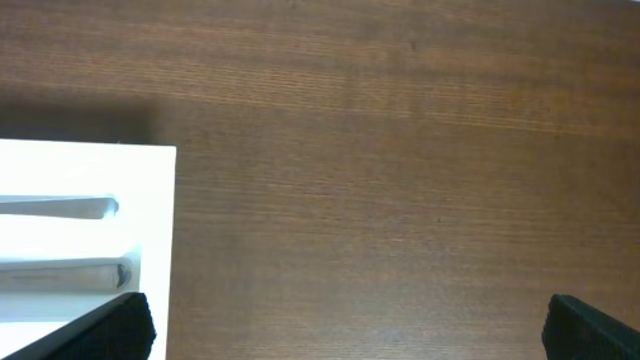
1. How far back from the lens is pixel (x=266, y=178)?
Maybe 34.0 cm.
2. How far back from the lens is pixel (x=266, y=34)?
Maybe 35.2 cm.
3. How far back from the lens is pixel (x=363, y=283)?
Maybe 33.9 cm.
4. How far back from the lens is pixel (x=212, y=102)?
Maybe 34.1 cm.
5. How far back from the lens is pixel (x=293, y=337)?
Maybe 32.9 cm.
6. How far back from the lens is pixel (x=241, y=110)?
Maybe 34.3 cm.
